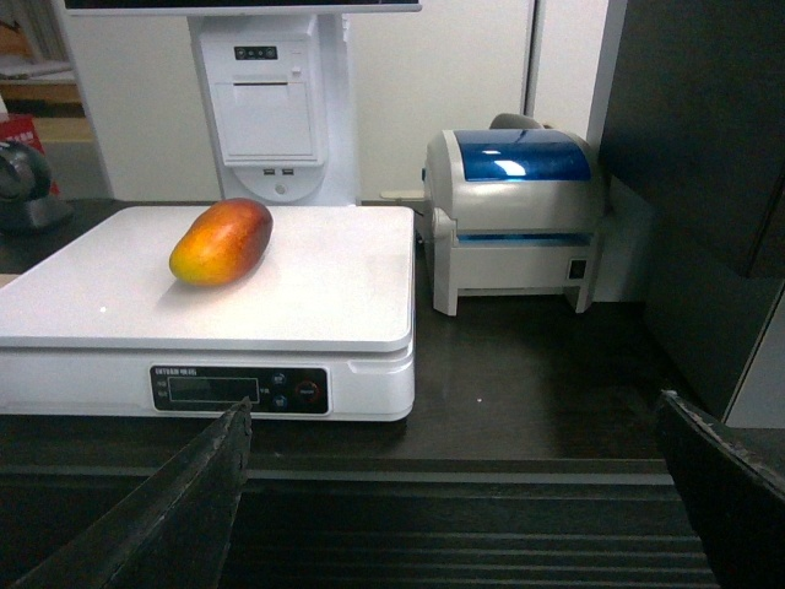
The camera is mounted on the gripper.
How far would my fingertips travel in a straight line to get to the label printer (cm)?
Estimated at 41.2 centimetres.

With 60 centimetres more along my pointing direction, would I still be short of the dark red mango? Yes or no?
No

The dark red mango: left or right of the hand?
Going by the photo, left.

